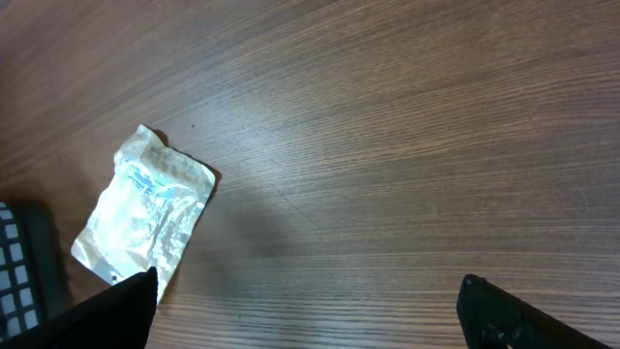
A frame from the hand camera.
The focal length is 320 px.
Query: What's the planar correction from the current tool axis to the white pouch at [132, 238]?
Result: 22.4 cm to the left, then 16.9 cm down.
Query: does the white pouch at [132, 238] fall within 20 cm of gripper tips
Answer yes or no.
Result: No.
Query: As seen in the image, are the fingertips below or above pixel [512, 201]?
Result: Below.
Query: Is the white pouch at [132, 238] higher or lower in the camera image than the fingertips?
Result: Higher.
